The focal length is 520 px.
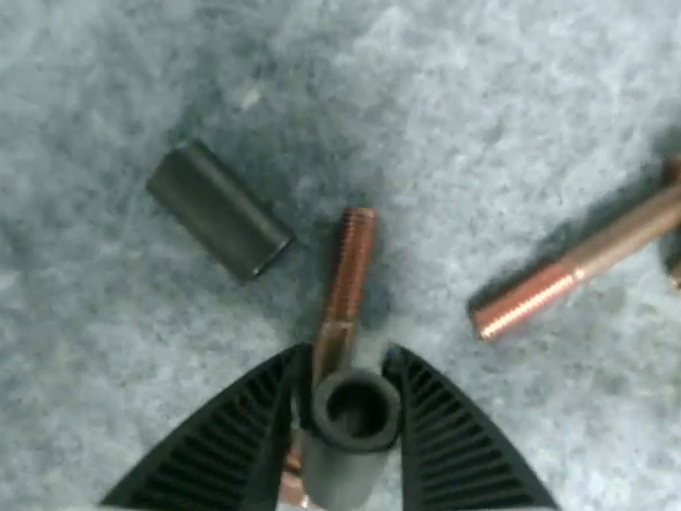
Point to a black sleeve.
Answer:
(352, 430)

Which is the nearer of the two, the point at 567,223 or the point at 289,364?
the point at 289,364

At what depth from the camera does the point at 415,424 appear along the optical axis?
0.311ft

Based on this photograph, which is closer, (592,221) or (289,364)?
(289,364)

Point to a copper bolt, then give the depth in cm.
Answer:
[348, 265], 13.2 cm

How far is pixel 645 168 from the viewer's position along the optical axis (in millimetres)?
139

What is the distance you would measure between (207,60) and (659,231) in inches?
4.85

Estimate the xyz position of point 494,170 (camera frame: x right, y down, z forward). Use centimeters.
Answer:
(4.1, -2.3, 13.8)

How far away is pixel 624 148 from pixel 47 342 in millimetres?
159

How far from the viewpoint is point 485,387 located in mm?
138

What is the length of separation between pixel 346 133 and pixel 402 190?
0.068 feet

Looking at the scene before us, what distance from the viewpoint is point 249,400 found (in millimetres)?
100

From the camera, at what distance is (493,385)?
0.138m

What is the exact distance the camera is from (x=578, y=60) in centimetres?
13.8

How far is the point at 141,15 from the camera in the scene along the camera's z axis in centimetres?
13.4

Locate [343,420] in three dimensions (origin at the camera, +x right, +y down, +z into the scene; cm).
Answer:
(0.1, 3.6, 11.2)

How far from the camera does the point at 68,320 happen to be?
0.135 meters

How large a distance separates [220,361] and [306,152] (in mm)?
59
